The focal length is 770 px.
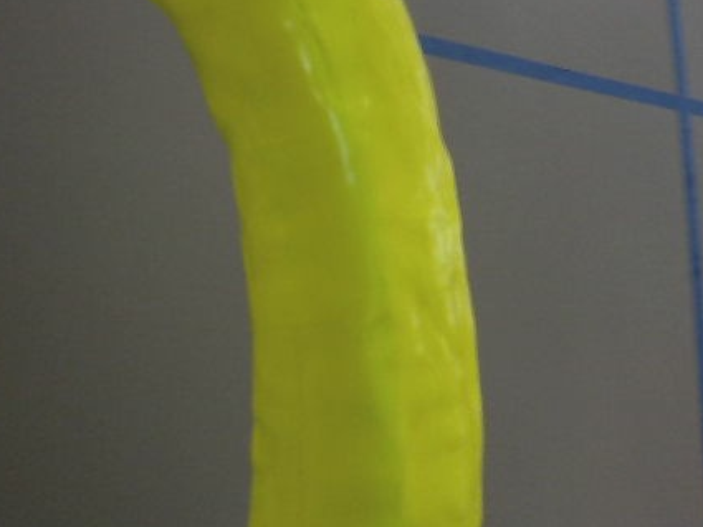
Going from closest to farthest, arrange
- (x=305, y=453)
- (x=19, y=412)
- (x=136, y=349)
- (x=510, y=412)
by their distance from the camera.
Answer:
(x=305, y=453), (x=19, y=412), (x=136, y=349), (x=510, y=412)

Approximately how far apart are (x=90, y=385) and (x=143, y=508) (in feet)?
0.181

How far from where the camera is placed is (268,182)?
0.131 metres

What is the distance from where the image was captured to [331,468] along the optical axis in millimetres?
129

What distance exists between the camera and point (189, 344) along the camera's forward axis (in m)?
0.332

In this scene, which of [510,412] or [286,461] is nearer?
[286,461]

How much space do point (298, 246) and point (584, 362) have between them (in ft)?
1.143

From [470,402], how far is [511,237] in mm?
298

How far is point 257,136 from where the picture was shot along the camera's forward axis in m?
0.128

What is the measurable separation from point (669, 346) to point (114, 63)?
364mm

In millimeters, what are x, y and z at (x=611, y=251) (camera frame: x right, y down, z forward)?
(154, -7, 470)

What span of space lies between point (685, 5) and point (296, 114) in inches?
19.47

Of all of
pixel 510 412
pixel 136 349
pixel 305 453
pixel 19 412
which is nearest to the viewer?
pixel 305 453

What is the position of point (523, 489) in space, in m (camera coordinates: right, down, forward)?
(0.090, 0.119, 0.416)

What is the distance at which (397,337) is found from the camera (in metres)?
0.132

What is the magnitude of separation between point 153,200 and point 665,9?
0.381 m

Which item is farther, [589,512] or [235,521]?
[589,512]

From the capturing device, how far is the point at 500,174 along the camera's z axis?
43.1 centimetres

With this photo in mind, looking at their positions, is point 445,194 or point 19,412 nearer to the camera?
point 445,194

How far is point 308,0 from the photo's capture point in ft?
0.387

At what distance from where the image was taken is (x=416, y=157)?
13.6 centimetres

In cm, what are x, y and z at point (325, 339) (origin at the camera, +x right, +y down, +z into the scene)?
(-0.5, 1.3, 13.3)

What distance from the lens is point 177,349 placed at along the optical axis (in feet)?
1.079
